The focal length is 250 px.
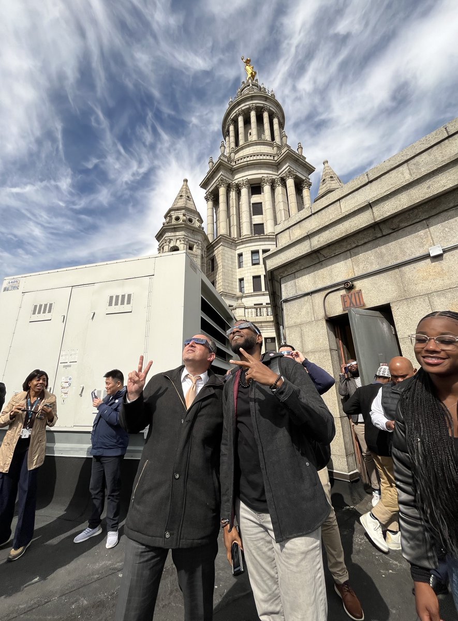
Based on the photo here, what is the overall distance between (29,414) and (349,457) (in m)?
5.64

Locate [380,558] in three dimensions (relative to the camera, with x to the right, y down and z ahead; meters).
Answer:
(1.88, 3.09, 3.14)

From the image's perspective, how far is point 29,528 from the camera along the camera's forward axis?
3.76 m

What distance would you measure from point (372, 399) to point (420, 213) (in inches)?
131

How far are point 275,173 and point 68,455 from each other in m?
39.9

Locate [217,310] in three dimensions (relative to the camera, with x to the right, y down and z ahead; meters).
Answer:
(-0.60, -0.01, 13.24)

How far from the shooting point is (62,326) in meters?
7.43

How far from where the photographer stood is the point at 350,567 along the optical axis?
3.00 meters

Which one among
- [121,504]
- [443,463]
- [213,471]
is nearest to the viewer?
[443,463]

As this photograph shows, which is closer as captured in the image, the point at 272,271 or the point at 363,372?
the point at 363,372

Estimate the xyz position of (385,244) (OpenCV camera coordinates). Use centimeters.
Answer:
(299, -126, 483)

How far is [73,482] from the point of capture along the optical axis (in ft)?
17.8

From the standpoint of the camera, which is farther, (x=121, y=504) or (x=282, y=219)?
(x=282, y=219)

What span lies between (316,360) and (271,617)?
402 centimetres

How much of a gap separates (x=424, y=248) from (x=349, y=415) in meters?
3.25

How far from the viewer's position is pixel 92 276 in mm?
7930

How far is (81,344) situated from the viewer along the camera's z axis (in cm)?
717

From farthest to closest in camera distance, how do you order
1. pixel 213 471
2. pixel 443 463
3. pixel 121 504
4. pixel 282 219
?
pixel 282 219 > pixel 121 504 > pixel 213 471 > pixel 443 463

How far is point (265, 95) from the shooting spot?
4222 centimetres

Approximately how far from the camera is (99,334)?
718 centimetres

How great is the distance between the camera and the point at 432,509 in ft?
4.56

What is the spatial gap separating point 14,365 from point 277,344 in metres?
8.78

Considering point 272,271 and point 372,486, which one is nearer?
point 372,486
